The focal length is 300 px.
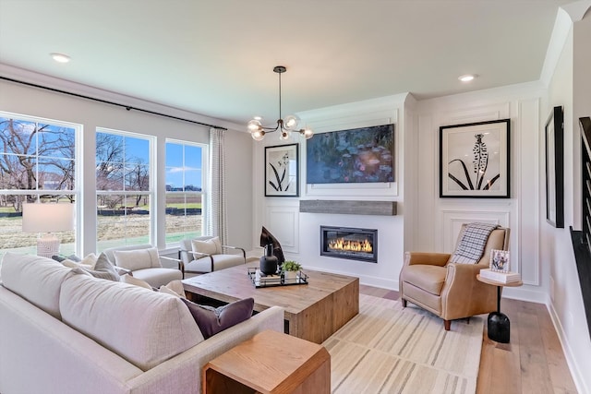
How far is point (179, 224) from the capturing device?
500cm

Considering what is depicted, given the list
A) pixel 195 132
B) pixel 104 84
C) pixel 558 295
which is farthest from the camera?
pixel 195 132

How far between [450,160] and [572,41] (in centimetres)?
204

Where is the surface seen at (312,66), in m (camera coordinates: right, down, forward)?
(0.18, -1.38, 3.21)

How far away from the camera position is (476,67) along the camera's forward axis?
3242mm

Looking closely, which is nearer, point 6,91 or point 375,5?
point 375,5

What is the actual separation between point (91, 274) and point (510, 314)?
3.98m

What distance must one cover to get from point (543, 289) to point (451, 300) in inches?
67.0

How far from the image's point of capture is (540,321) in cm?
312

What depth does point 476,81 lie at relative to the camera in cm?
364

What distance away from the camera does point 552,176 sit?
9.73ft

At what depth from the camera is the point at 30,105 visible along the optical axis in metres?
3.37

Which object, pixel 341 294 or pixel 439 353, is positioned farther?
pixel 341 294

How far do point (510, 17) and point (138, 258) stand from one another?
173 inches

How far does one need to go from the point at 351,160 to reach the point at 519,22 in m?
2.53

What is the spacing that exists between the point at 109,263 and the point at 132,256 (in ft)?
5.47

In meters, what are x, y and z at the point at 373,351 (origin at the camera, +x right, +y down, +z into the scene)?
(0.65, 1.28, 2.53)

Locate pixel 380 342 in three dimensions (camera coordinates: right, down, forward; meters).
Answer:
(0.75, 1.28, 2.66)

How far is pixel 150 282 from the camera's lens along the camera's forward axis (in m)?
3.36

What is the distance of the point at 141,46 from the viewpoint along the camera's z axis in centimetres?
276

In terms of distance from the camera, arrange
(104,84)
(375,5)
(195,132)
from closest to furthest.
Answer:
(375,5) < (104,84) < (195,132)

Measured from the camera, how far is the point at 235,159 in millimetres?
5789

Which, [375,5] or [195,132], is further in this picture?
[195,132]
